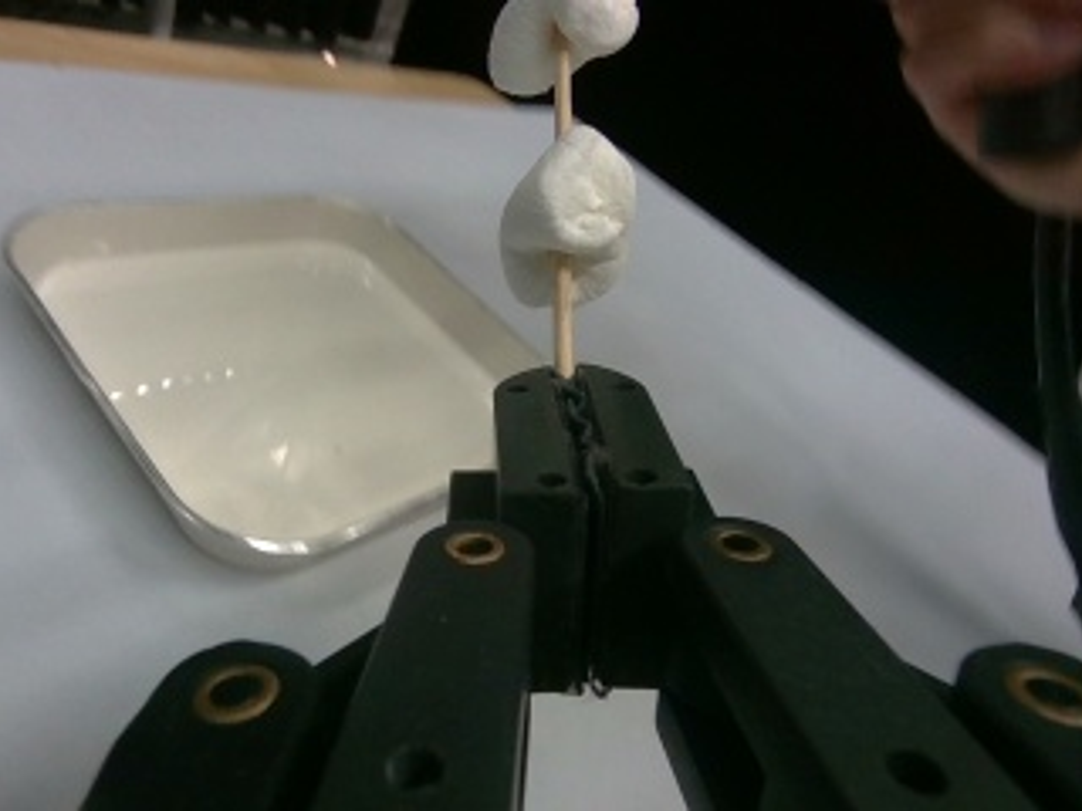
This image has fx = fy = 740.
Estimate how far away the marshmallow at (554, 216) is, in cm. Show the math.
Actual size ≈ 2.6 cm
Endpoints: (502, 216), (630, 216)
Apparent size = 630 - 502 = 128 px
Distance = focal length × actual size / apparent size = 740 × 2.6 / 128 = 15.0 cm
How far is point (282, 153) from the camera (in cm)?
36.5
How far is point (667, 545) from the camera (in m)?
0.078
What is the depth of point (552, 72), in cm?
15.7
